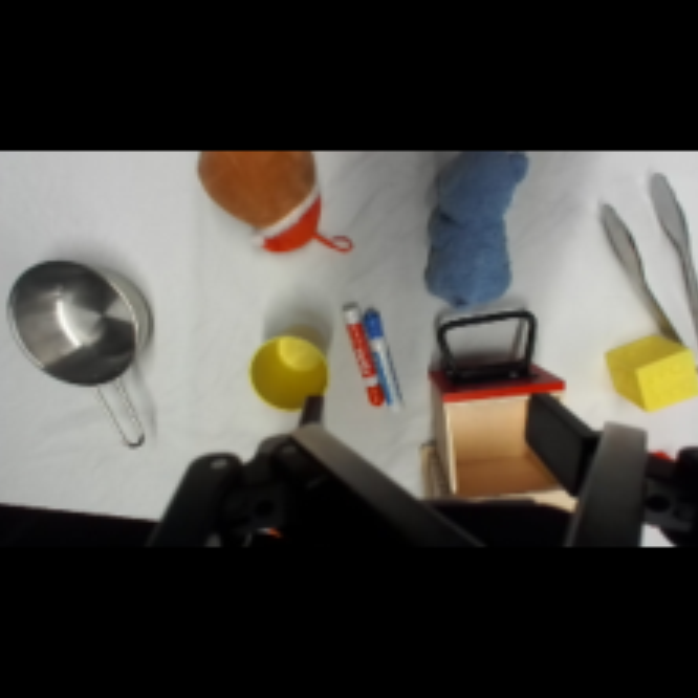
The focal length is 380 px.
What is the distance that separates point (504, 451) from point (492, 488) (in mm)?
67

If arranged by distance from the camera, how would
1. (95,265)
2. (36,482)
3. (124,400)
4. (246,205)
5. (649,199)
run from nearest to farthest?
(246,205) → (649,199) → (95,265) → (124,400) → (36,482)

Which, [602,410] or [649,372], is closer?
[649,372]

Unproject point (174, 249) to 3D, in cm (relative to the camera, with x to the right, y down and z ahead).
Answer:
(-19.4, -11.1, 42.6)

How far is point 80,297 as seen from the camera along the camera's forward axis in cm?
44.2

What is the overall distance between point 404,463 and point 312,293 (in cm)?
25.0

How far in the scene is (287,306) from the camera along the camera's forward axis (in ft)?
1.444

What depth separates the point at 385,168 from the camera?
0.394 meters

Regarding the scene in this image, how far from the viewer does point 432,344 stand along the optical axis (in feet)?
1.469

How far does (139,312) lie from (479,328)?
382 millimetres

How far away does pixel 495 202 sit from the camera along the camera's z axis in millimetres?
337

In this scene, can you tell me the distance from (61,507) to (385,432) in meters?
0.474

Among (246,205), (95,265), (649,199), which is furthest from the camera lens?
(95,265)

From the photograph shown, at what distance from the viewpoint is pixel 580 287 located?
16.67 inches

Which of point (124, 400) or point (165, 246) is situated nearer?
point (165, 246)

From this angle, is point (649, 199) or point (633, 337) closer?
point (649, 199)

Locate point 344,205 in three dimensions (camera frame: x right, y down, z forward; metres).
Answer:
(-0.005, -0.152, 0.406)

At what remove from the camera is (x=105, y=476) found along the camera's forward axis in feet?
1.707

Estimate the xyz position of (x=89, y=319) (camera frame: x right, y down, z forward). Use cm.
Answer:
(-30.7, -3.5, 45.1)

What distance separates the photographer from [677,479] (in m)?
0.100

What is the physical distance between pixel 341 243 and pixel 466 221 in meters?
0.134

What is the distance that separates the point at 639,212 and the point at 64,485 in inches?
30.94

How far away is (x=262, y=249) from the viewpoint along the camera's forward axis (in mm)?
422
